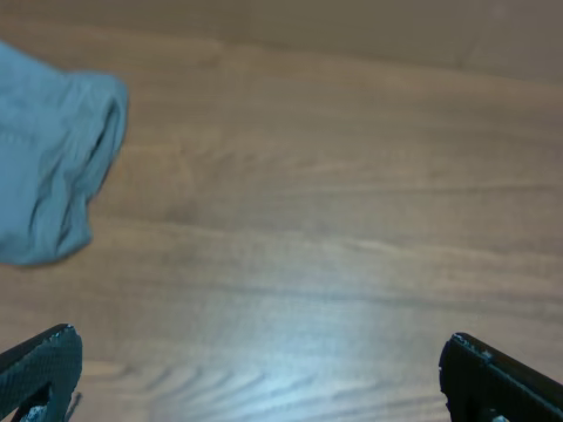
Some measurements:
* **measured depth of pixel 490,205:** 537 millimetres
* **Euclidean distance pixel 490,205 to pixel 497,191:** 32 millimetres
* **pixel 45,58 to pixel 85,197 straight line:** 289 millimetres
